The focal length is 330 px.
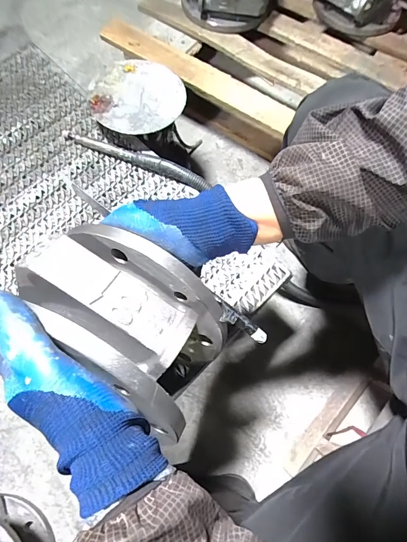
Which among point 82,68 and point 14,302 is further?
point 82,68

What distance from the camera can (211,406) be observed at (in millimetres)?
632

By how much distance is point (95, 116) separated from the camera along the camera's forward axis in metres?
0.551

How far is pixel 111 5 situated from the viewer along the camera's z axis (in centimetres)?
98.0

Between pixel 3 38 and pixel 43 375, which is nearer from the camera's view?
pixel 43 375

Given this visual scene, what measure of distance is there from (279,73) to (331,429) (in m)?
0.779

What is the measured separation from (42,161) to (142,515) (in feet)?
1.831

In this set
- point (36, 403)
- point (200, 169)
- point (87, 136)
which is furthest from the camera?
point (200, 169)

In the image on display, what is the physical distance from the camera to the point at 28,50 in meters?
0.627

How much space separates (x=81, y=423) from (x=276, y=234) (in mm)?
211

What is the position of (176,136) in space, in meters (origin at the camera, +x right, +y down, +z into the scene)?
(-0.061, -0.302, 0.741)

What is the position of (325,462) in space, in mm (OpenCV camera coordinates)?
(129, 202, 347)

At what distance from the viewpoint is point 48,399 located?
19.5cm

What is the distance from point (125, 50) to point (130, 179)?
37.7cm

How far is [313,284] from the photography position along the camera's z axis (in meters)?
0.719

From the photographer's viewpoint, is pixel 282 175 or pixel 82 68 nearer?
pixel 282 175

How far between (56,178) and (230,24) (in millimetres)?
553

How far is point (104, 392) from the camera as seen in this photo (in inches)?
8.37

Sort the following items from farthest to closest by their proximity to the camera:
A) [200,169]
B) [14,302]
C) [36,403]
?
1. [200,169]
2. [14,302]
3. [36,403]

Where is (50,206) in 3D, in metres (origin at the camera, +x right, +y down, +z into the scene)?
(-0.251, -0.106, 0.539)

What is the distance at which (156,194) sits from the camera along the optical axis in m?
0.561

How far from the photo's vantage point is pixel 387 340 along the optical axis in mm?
381

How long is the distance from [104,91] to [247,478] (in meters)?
0.724
